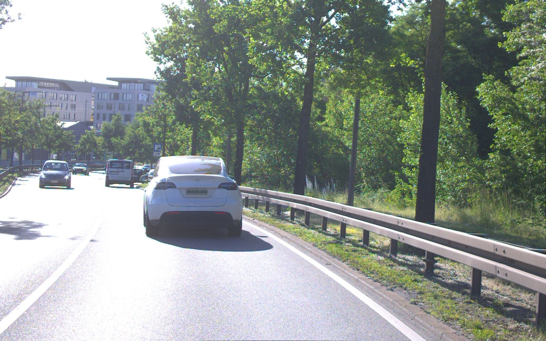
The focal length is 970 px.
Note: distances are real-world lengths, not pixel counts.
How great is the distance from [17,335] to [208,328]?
1654mm

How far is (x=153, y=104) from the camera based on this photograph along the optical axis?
61.7 m

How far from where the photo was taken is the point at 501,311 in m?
9.49

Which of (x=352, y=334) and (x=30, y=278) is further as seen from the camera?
(x=30, y=278)

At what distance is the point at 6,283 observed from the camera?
1199cm

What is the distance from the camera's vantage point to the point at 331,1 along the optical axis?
966 inches

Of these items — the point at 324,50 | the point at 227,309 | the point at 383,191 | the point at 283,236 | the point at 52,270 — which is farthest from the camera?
the point at 383,191

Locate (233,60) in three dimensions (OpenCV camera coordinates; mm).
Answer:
(-1529, -4310, 39747)

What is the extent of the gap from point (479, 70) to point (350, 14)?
2687 centimetres

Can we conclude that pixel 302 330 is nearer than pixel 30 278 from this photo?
Yes

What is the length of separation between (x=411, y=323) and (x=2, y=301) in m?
4.33

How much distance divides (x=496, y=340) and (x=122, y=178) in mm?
57760

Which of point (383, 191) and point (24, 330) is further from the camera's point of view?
point (383, 191)

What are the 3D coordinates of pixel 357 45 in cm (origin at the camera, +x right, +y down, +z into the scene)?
(215, -299, 2425)

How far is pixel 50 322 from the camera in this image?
9018 mm

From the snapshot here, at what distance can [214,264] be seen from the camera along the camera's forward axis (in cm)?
1415

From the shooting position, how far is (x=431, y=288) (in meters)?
11.0

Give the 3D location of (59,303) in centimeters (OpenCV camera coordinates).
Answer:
(-222, 143, 1023)

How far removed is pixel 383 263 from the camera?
13514 millimetres

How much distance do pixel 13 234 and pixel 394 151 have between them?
1060 inches

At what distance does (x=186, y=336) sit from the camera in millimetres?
8293

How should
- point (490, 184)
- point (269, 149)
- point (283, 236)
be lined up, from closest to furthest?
point (283, 236)
point (490, 184)
point (269, 149)

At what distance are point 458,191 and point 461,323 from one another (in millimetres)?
24240
